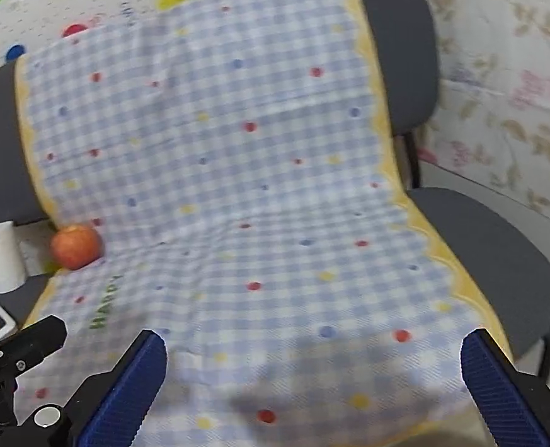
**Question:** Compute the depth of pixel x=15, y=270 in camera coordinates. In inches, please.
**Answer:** 21.6 inches

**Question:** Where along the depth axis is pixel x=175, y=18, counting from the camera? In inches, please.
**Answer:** 20.6 inches

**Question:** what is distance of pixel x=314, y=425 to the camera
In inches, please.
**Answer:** 12.0 inches

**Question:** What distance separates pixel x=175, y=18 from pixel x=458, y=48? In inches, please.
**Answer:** 18.6 inches

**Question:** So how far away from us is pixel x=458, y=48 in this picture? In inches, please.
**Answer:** 22.5 inches

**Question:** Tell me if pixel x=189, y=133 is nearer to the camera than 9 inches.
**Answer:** No

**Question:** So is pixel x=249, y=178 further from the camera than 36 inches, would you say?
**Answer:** No

